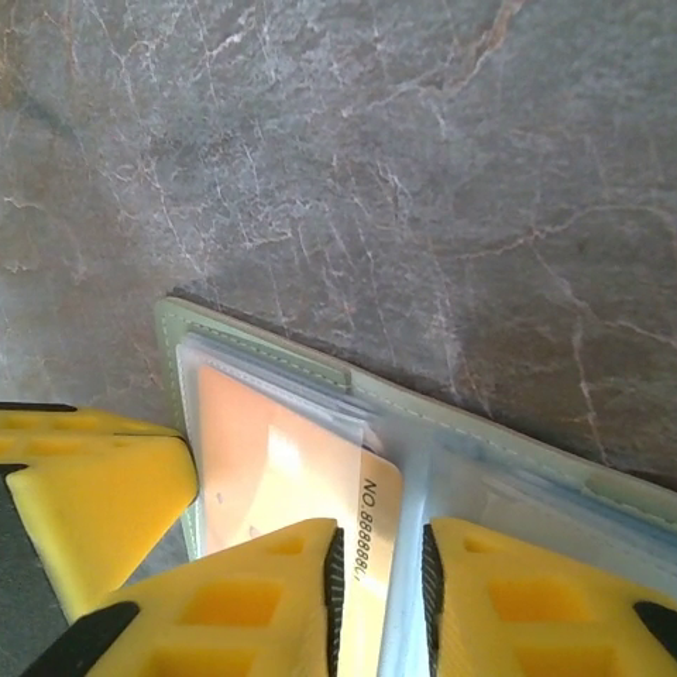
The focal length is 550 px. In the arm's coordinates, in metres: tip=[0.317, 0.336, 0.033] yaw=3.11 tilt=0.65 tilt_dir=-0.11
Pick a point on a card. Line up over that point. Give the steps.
Card: pixel (272, 453)
Going straight down, the gripper lands at: (411, 514)
Error right in the image ≈ -0.036 m
Error up in the image ≈ -0.002 m
Image right, in the arm's axes = (cos(yaw), sin(yaw)) = (cos(3.11), sin(3.11)) = (-1.000, 0.032)
Image up, in the arm's axes = (-sin(yaw), cos(yaw)) = (-0.032, -1.000)
Move = error right × image right + error up × image up = -0.036 × (-1.000, 0.032) + (-0.002) × (-0.032, -1.000) = (0.036, 0.001) m
New position = tip + move = (0.317, 0.336) + (0.036, 0.001) = (0.353, 0.337) m
Distance to move = √(0.036² + 0.001²) = 0.036 m
Already lined up (within 0.02 m)? 0.036 ≥ 0.02, so no
